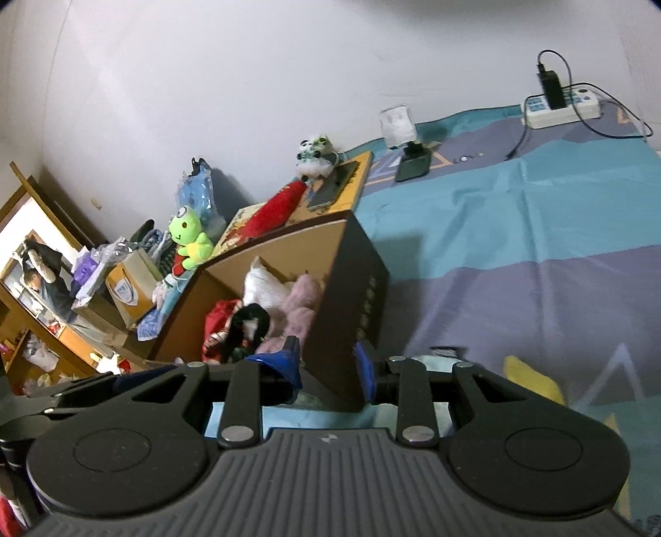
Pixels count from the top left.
[INFO] true distance pixel <480, 35> to pixel <454, 209> (cm): 36.9
[INFO] line length pixel <369, 132> to pixel <190, 281> (cm): 50.8
[INFO] range pixel <235, 180> to pixel <160, 357> (cm): 66.6
[INFO] pixel <369, 132> z-depth (cm): 66.7
[INFO] pixel <160, 357> or pixel <385, 440> in front: pixel <385, 440>
[INFO] pixel <190, 281> camera range (cm): 48.2
[INFO] estimated depth of pixel <454, 209> (cm): 40.8
